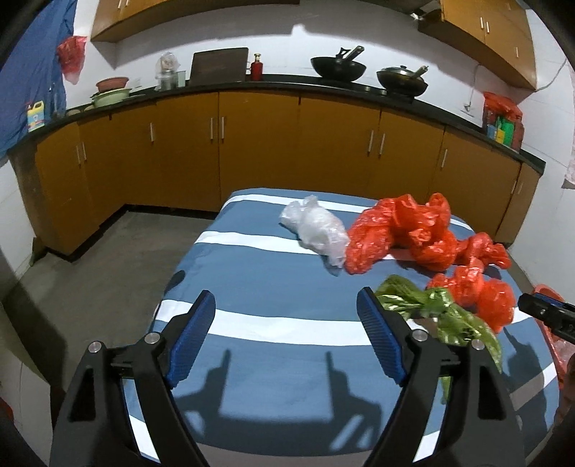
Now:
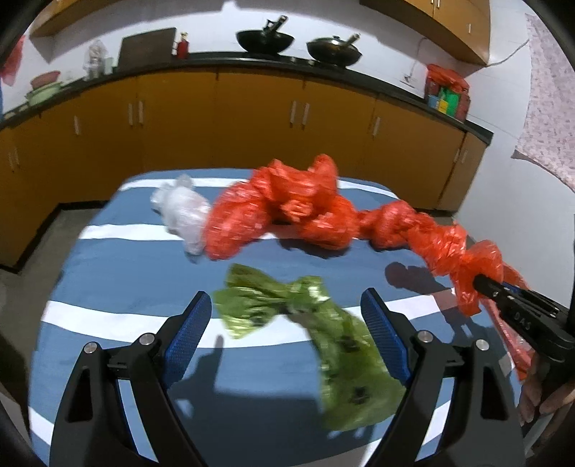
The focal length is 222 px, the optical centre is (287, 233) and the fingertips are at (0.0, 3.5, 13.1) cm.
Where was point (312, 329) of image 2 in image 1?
[438, 328]
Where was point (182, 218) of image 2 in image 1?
[333, 235]
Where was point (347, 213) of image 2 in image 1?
[452, 242]
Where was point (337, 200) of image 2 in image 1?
[447, 231]
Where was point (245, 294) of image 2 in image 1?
[391, 301]
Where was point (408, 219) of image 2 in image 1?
[488, 248]
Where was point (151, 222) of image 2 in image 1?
[282, 236]
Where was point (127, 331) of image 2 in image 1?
[279, 333]
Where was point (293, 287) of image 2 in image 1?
[431, 294]
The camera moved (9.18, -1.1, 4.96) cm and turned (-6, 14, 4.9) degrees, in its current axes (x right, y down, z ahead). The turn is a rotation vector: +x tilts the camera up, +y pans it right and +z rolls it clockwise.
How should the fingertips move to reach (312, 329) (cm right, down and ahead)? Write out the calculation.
Match in image 1: (438, 328)
Lens distortion: too large to triangulate
Depth ~ 16.2 cm
Right of the camera ~ 1.9 cm
Down from the camera ~ 7.5 cm
From the fingertips = (right, down, depth) - fingertips = (1.9, 7.5, 16.2) - (0.0, 3.5, 13.1) = (1.9, 4.0, 3.1) cm
Would closing now pinch that exact spot? no
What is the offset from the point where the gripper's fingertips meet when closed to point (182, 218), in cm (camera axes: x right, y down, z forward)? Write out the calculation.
Match in image 1: (333, 235)
Lens distortion: too large to triangulate
Depth ~ 20.6 cm
Right of the camera ~ -10.6 cm
Down from the camera ~ -1.5 cm
From the fingertips = (right, down, depth) - fingertips = (-10.6, -1.5, 20.6) - (0.0, 3.5, 13.1) = (-10.6, -5.0, 7.5) cm
Would closing now pinch that exact spot? no
